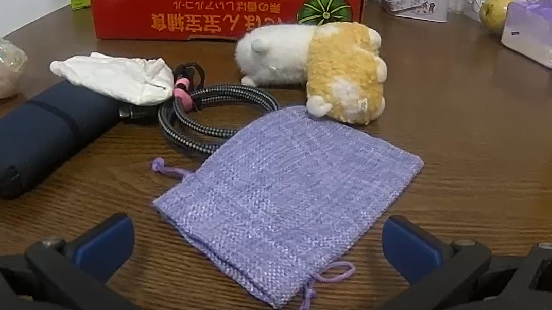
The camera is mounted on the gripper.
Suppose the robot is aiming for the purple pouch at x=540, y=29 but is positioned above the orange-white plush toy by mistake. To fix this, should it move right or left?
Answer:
right
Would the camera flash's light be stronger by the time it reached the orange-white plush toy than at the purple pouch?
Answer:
yes
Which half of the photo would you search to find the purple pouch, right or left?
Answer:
right
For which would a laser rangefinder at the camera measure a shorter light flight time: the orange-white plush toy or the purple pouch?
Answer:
the orange-white plush toy
